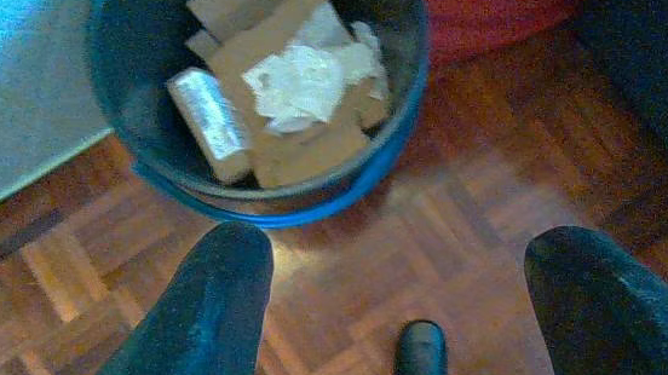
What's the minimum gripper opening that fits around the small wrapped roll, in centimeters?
5.2

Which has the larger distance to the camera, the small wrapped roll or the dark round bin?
small wrapped roll

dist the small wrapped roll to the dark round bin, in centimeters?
11.8

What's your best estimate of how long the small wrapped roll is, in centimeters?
12.9

